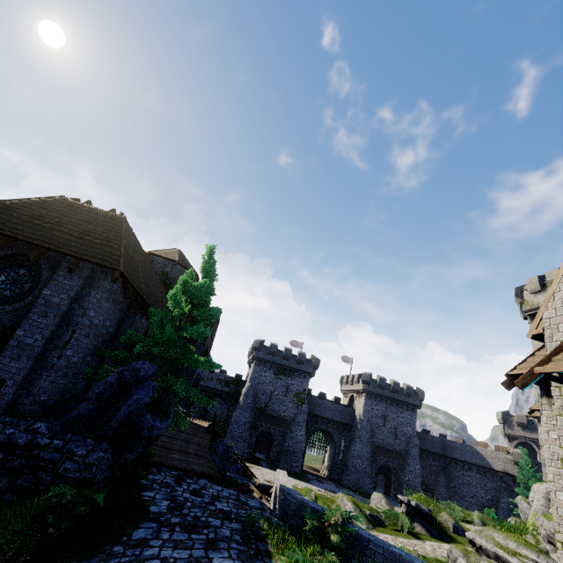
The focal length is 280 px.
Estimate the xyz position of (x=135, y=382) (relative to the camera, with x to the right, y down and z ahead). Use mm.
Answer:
(-5156, 3567, 9969)

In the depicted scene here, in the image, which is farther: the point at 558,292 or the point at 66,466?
the point at 66,466

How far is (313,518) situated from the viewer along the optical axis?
22.7 feet

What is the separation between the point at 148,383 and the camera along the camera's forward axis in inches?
379

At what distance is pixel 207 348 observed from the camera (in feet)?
73.7

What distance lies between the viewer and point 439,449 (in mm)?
48125

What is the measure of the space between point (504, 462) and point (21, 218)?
60990 mm

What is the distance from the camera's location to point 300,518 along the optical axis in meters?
8.45

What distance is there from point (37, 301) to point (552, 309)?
49.0 ft

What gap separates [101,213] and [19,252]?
11.8 ft

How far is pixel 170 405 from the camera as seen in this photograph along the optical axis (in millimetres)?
10633

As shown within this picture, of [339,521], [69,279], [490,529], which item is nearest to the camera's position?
[339,521]

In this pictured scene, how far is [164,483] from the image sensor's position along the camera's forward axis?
868 centimetres

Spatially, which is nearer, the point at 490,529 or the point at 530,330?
the point at 530,330

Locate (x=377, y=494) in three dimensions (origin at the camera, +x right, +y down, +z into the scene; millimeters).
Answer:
(7026, 15559, 20531)

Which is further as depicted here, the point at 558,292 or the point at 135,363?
the point at 135,363

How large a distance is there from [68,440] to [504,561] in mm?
16593

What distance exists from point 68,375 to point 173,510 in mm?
6259

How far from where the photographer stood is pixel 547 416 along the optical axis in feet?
27.8

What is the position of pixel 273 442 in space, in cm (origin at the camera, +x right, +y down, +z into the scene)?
(-129, 2483, 4353)

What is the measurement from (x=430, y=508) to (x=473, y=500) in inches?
1419

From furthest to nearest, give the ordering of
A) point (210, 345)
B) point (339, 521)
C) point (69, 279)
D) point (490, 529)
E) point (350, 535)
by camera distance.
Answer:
point (210, 345)
point (490, 529)
point (69, 279)
point (350, 535)
point (339, 521)

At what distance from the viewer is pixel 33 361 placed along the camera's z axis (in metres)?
9.10
